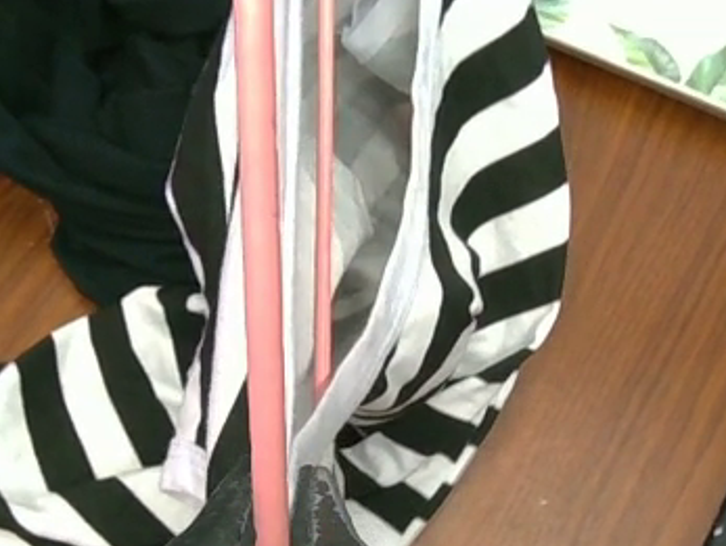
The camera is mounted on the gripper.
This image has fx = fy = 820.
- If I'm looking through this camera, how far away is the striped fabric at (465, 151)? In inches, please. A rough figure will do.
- ~12 inches
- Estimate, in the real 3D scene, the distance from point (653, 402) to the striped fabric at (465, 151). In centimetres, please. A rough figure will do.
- ~18 centimetres
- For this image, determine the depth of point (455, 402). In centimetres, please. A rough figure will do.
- ~33 centimetres
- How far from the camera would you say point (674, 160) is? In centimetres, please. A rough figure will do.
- ~45 centimetres
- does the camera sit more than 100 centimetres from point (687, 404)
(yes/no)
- No
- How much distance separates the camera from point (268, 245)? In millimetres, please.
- ~89 millimetres
